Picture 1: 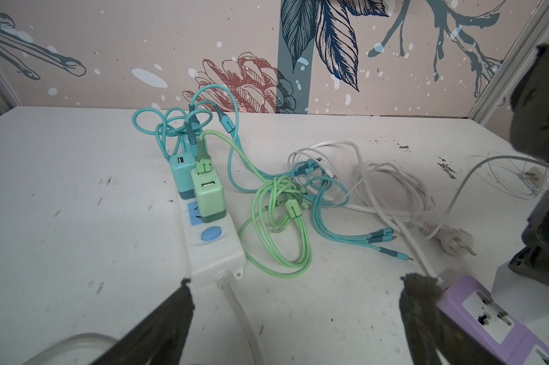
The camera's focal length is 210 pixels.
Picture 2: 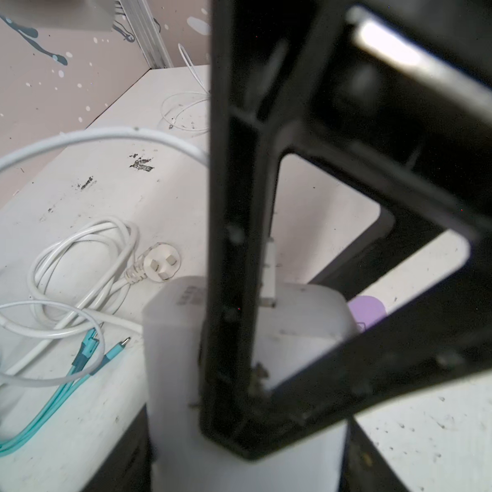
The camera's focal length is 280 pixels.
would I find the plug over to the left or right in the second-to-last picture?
Right
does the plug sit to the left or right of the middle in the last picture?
Left
